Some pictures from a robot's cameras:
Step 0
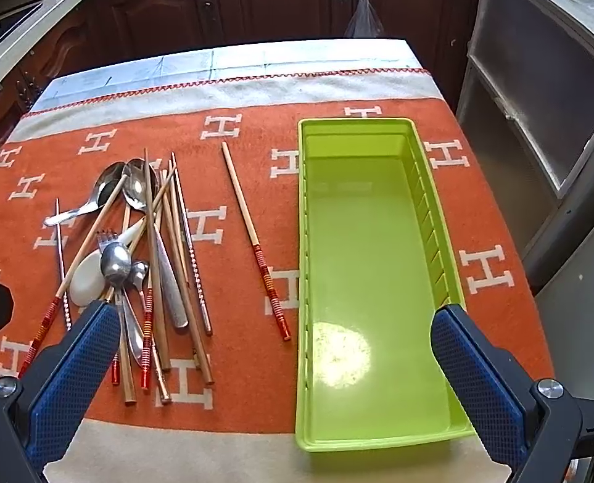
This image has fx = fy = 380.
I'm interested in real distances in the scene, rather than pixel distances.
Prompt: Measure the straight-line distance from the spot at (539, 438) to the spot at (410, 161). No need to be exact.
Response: I'd say 0.34 meters.

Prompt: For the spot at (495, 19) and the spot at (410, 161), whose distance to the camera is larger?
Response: The spot at (495, 19), by depth.

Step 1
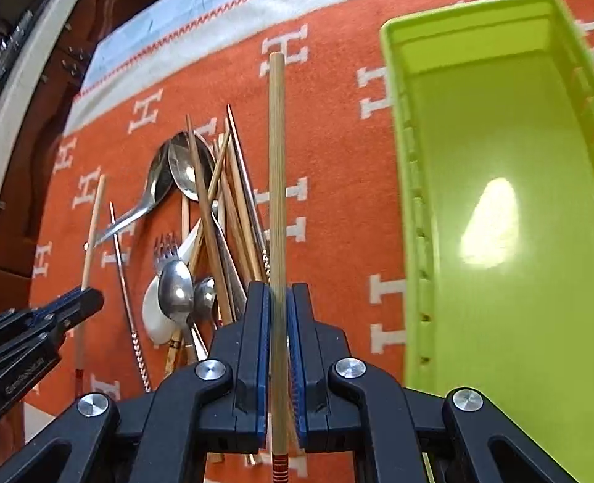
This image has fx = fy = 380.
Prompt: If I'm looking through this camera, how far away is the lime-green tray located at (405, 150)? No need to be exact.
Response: The depth is 0.18 meters.

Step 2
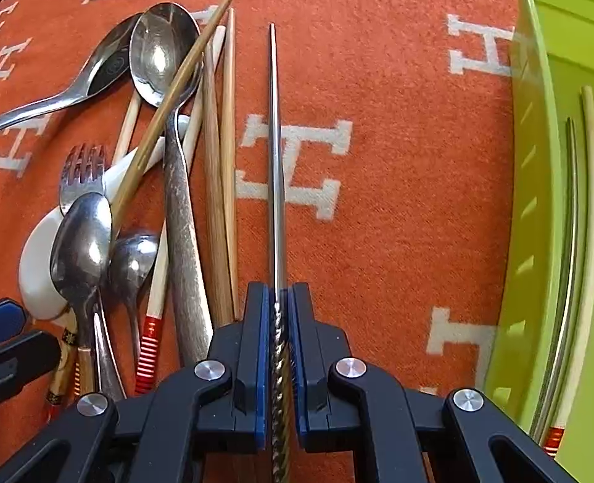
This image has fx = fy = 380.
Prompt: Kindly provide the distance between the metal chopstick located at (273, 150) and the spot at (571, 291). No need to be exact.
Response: About 0.13 meters, straight-line.

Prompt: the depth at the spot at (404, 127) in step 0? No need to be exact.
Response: It's 0.37 meters away.

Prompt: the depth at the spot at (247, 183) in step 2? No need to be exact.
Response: Roughly 0.15 meters.

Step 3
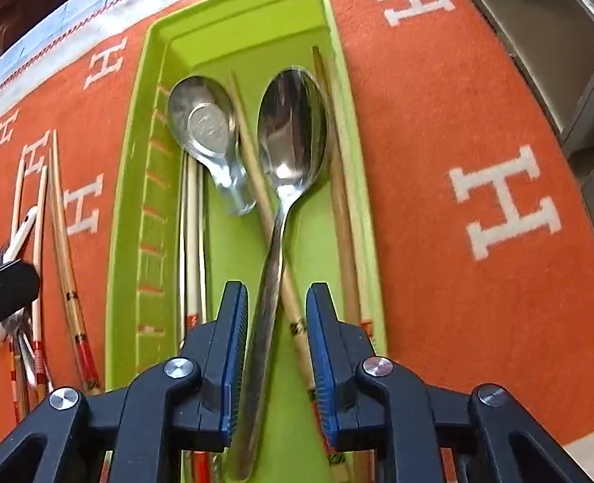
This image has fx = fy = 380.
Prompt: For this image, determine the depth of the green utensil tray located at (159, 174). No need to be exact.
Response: Estimated at 0.20 meters.

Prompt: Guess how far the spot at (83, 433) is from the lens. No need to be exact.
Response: 0.06 meters, roughly.

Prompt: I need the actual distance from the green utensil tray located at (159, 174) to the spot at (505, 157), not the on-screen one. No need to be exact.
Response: The distance is about 0.18 meters.

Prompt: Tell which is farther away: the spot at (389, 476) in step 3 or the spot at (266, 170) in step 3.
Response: the spot at (266, 170) in step 3

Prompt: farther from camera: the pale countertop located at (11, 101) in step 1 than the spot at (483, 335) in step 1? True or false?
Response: true

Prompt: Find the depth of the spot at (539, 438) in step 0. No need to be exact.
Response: Roughly 0.06 meters.

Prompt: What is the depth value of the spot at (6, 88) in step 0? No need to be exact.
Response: It's roughly 0.52 meters from the lens.

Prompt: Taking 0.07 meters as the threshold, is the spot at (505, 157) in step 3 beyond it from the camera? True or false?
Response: true

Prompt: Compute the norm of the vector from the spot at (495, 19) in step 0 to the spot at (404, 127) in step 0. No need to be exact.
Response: Roughly 0.73 meters in a straight line.

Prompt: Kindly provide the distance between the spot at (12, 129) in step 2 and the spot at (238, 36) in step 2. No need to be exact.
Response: My estimate is 0.16 meters.

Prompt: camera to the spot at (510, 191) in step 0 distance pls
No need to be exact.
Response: Somewhere near 0.87 meters.

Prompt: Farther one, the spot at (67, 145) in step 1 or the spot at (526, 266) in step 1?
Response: The spot at (67, 145) in step 1 is farther.

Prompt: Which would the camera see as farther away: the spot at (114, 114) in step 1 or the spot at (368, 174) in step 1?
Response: The spot at (114, 114) in step 1.

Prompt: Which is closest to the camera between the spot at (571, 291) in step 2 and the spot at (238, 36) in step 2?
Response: The spot at (571, 291) in step 2 is closer to the camera.

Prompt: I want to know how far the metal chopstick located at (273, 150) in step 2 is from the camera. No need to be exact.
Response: 0.15 meters from the camera.

